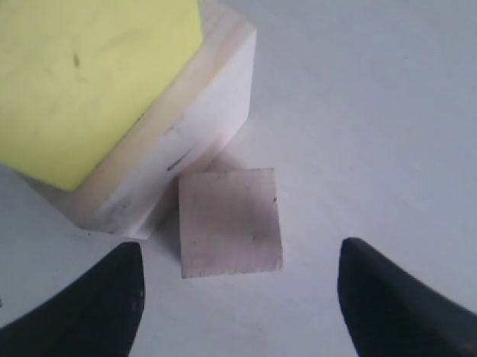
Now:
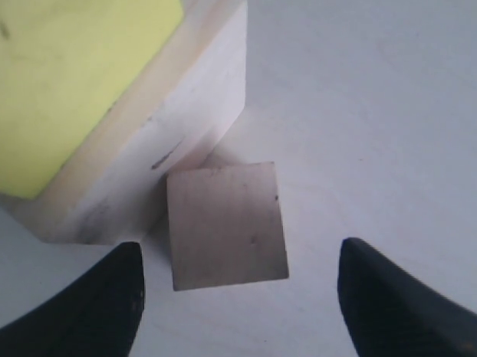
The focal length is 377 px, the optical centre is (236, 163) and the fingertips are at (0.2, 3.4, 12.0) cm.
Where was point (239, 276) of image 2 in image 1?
[239, 267]
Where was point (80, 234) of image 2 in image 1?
[106, 224]
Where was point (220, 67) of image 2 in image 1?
[231, 84]
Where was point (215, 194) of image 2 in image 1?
[220, 195]
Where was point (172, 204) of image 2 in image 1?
[182, 203]
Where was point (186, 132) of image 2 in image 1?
[198, 140]
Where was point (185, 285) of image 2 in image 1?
[192, 273]
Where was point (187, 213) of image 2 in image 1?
[196, 210]
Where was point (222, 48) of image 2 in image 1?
[234, 69]
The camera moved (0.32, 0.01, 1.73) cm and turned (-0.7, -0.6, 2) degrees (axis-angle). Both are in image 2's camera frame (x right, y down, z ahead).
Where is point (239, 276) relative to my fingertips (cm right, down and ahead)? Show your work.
In image 1: (239, 267)
Lens distortion: small
Without the rotation = (239, 267) rotated by (0.7, 0.6, -2) degrees = (246, 262)
Disparity in y = 262 - 276 = -14 px
Pixels from centre = 262 - 163 = 99 px
Depth = (focal length * move down - pixels from centre * move ahead) / disparity = (377 * 0.01 - 99 * 1.73) / (-14) = (3.77 - 171.27) / (-14) = -167.5 / (-14) = 12.0 cm
Right of the camera = (x - centre x) * depth / focal length = (239 - 236) * 12.0 / 377 = 0.1 cm
Down from the camera = (y - centre y) * depth / focal length = (276 - 163) * 12.0 / 377 = 3.6 cm
Offset = (right, down, depth) - fingertips = (0.1, 3.6, 12.0) - (0.2, 3.4, 12.0) = (-0.1, 0.2, 0.0) cm
Between the fingers? yes
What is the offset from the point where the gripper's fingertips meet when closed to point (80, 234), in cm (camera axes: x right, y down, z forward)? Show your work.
In image 1: (106, 224)
Lens distortion: small
Without the rotation = (106, 224) rotated by (0.7, 0.6, -2) degrees = (113, 223)
Disparity in x = 113 - 80 = 33 px
Pixels from centre = 113 - 236 = -123 px
Depth = (focal length * move right - pixels from centre * move ahead) / disparity = (377 * 0.32 - (-123) * 1.73) / 33 = (120.64 - (-212.79)) / 33 = 333.43 / 33 = 10.1 cm
Right of the camera = (x - centre x) * depth / focal length = (80 - 236) * 10.1 / 377 = -4.2 cm
Down from the camera = (y - centre y) * depth / focal length = (234 - 163) * 10.1 / 377 = 1.9 cm
Offset = (right, down, depth) - fingertips = (-4.2, 1.9, 10.1) - (0.2, 3.4, 12.0) = (-4.4, -1.5, -1.9) cm
Between the fingers? no
